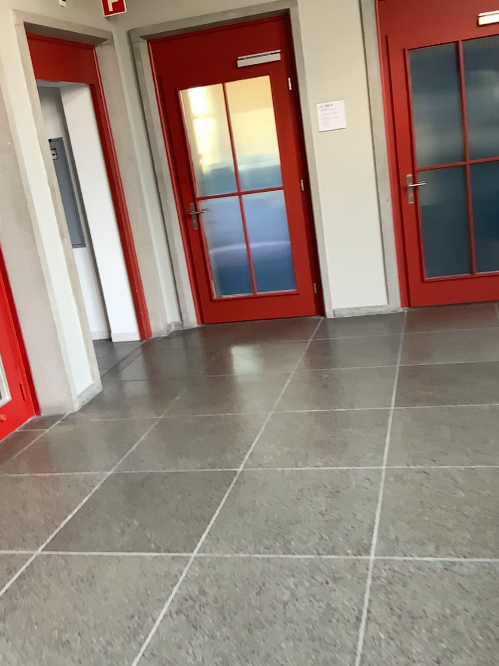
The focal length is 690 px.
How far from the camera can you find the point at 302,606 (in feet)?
7.52

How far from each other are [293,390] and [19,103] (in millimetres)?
2365

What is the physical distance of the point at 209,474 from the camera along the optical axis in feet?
10.9

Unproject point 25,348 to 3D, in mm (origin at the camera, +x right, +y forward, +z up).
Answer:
(-1404, 4375, -98)

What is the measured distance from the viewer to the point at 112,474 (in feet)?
11.4

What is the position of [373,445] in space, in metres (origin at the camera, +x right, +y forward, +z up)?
(0.61, 3.36, -0.55)

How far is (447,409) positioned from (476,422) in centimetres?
23

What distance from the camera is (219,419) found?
3.97m

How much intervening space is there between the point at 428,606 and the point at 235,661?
63 cm

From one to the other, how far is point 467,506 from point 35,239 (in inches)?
116

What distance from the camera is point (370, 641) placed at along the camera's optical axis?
6.87ft

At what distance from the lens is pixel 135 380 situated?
484cm

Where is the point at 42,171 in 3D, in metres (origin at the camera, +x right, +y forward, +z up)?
(-1.29, 4.30, 1.00)

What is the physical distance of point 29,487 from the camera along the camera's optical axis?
3470 mm

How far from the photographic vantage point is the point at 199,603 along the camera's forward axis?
2391 millimetres

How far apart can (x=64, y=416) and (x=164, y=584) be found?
81.2 inches

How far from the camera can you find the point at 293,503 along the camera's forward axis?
9.66ft
